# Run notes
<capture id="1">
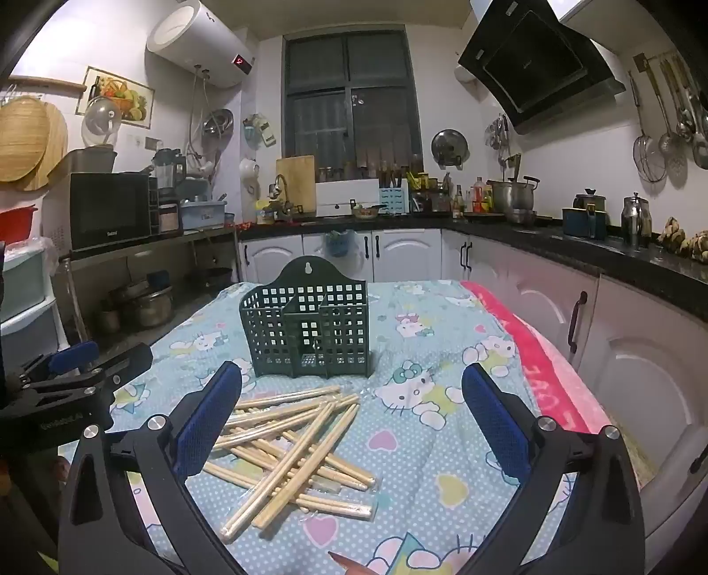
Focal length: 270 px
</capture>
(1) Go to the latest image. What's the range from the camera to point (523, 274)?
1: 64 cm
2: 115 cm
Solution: 1
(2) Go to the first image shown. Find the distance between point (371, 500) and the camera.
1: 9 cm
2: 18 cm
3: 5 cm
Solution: 2
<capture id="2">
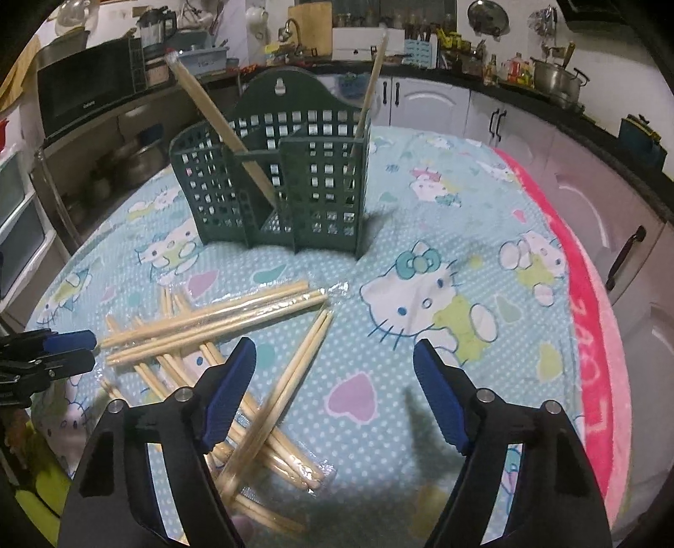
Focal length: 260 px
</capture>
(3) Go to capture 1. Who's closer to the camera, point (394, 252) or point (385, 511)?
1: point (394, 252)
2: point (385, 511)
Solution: 2
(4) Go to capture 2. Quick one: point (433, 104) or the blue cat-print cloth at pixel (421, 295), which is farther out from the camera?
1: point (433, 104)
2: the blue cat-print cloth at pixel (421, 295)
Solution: 1
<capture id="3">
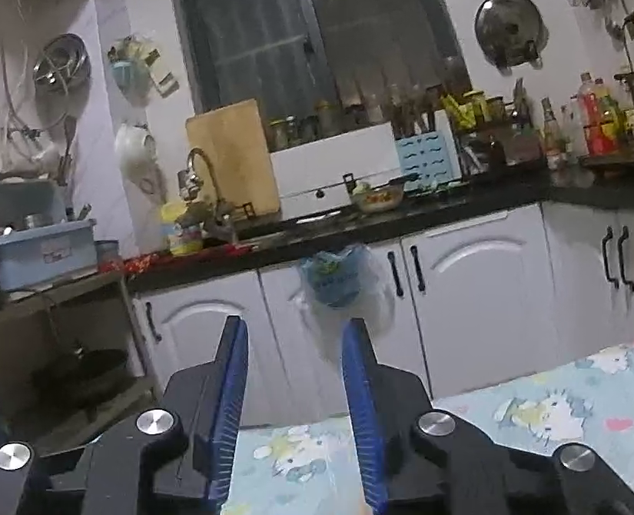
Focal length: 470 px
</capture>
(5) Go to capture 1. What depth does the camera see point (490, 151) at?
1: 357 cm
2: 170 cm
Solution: 2
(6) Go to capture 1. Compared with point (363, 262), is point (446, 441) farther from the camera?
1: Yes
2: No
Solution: 2
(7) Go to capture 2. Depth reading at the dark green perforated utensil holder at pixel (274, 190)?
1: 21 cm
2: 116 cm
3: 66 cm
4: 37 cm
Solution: 1
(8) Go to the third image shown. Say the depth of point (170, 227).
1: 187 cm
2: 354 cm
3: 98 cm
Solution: 1
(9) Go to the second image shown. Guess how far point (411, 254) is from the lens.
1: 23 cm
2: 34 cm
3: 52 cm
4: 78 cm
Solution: 1
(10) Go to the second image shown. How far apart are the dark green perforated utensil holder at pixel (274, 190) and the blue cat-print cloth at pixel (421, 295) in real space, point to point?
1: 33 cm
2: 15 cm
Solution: 2
